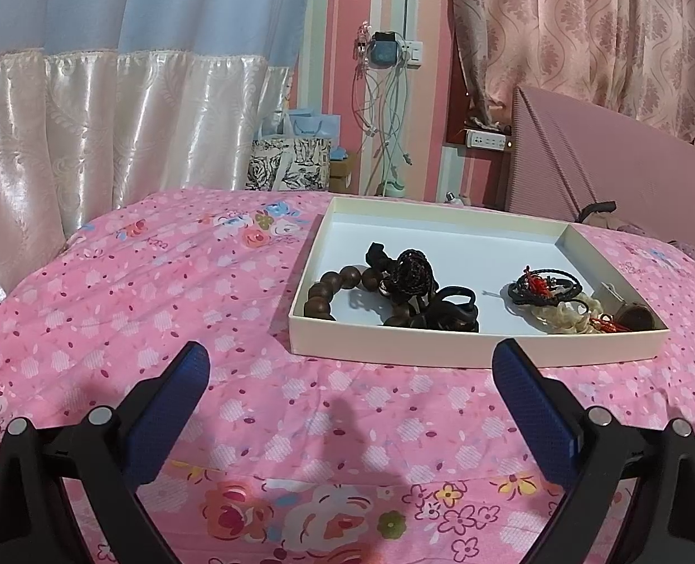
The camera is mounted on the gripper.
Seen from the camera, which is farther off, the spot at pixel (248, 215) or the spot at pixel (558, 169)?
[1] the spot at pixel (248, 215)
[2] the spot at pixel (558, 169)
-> 2
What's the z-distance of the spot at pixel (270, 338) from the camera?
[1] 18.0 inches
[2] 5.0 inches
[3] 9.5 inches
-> 3
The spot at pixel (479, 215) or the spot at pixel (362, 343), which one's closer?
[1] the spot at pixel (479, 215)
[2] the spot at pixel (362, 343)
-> 2
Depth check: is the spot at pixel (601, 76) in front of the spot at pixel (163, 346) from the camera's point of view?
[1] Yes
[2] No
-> 2
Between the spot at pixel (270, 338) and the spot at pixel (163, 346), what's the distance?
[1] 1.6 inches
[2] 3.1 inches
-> 2
